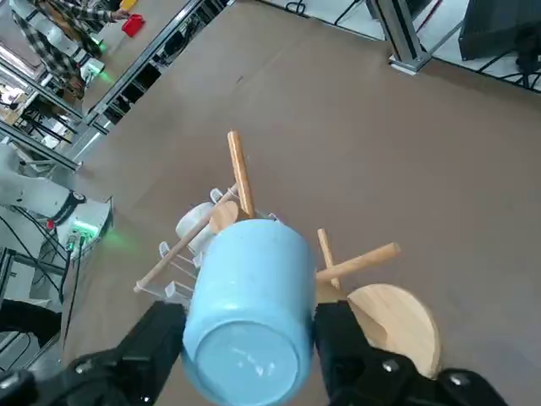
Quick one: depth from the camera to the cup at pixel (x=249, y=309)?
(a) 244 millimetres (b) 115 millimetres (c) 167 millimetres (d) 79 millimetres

(b)

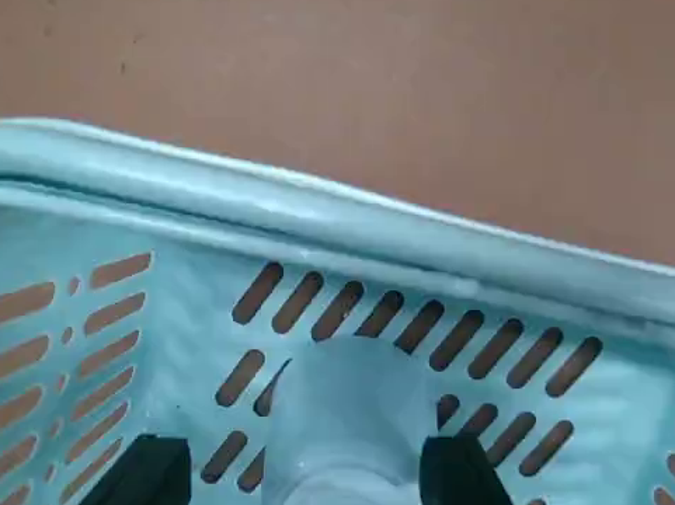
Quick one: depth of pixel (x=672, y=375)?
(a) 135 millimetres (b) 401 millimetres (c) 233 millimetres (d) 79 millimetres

(c)

